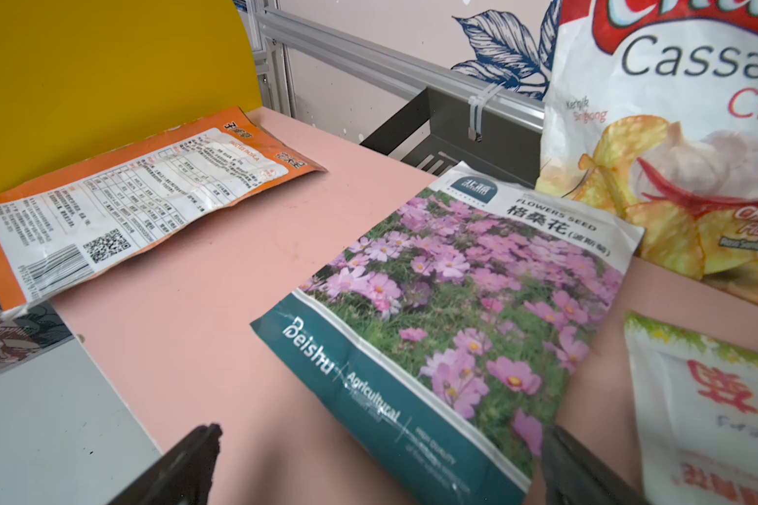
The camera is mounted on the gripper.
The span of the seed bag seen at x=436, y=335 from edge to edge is 11 cm.
